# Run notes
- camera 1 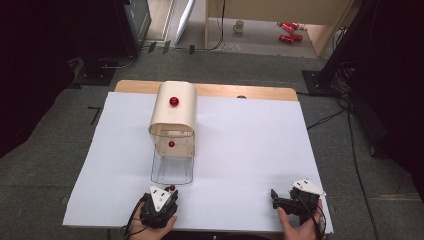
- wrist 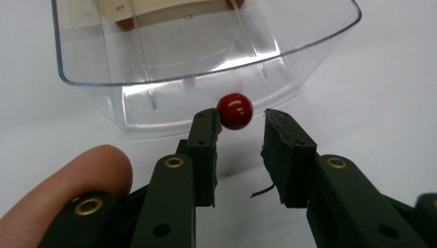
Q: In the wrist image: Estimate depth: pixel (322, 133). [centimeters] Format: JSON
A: {"estimate_cm": 13.5}
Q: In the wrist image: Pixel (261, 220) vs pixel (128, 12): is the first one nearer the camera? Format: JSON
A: {"estimate": true}
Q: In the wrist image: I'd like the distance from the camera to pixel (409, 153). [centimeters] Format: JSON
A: {"estimate_cm": 12.8}
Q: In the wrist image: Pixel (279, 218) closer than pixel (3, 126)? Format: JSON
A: {"estimate": true}
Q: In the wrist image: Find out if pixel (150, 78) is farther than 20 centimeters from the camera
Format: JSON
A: {"estimate": false}
